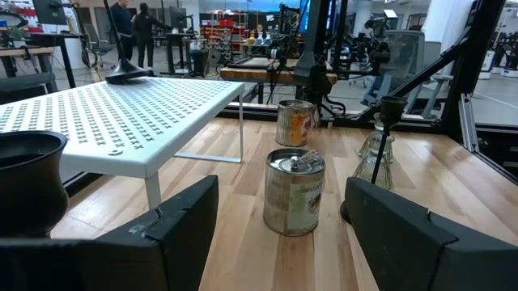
If the robot grabbed at the view's centre and missed the black candlestick, which way should the next attempt move, left or right?

right

For the black candlestick to switch to the other side of the gripper, must it move left or right in the camera's view?

left

